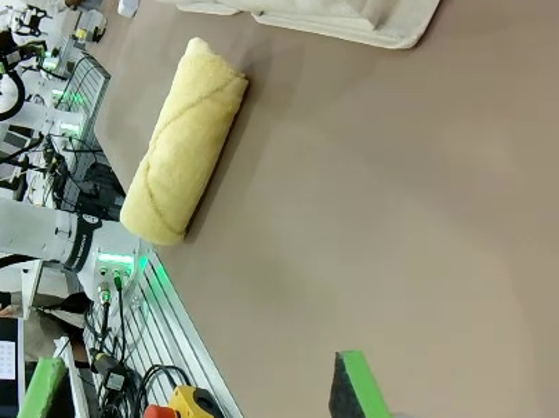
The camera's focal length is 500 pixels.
Taking its longest dimension, the yellow towel measures about 8.6 inches.
The real-world width of the yellow towel is close to 3.0 inches.
